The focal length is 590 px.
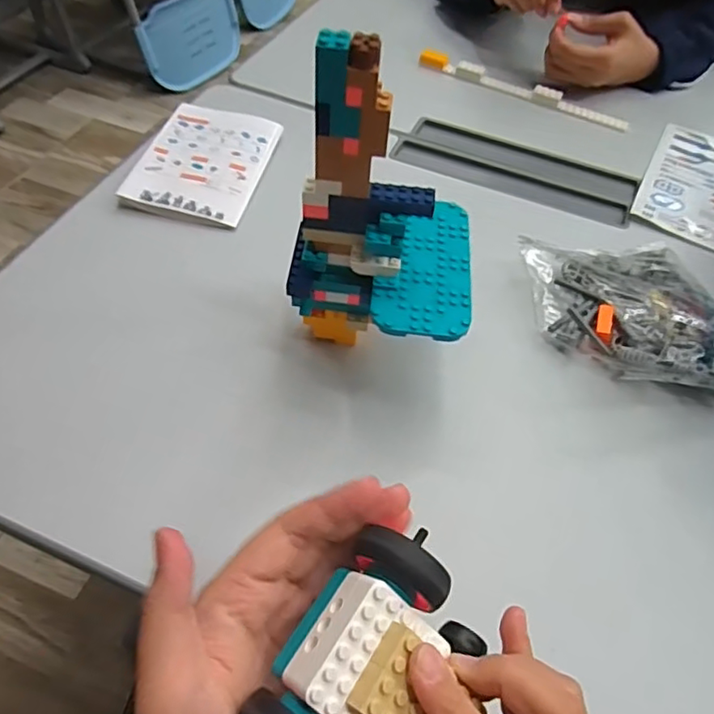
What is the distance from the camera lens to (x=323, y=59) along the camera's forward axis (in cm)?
28.7

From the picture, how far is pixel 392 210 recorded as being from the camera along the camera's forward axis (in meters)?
0.354

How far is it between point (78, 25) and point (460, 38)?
1.343 meters

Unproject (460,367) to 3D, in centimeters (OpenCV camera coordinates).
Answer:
(7.7, 0.8, 44.1)

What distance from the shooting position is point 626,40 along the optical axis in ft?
2.071

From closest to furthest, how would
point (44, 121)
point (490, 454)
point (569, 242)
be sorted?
point (490, 454) → point (569, 242) → point (44, 121)

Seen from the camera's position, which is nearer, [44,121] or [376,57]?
[376,57]

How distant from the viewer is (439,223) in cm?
41.6

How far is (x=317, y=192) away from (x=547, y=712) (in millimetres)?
279

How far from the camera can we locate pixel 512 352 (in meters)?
0.453

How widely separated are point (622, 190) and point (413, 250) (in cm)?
30.7

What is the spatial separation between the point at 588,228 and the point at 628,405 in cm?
18.2

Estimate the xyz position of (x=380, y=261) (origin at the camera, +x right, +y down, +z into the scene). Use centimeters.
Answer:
(1.5, -6.0, 37.3)

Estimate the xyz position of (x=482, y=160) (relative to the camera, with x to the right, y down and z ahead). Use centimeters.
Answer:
(13.1, -20.6, 61.6)

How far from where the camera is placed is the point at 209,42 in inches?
61.17

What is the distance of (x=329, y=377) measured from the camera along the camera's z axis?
0.435 m

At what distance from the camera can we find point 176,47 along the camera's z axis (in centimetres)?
152.7

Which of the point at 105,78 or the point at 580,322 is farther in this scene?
the point at 105,78

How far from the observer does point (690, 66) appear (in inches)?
27.46

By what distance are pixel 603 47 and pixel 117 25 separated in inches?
61.12

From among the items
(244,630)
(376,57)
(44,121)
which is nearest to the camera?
(244,630)

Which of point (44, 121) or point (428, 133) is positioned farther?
point (44, 121)

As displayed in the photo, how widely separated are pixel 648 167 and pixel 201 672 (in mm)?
620
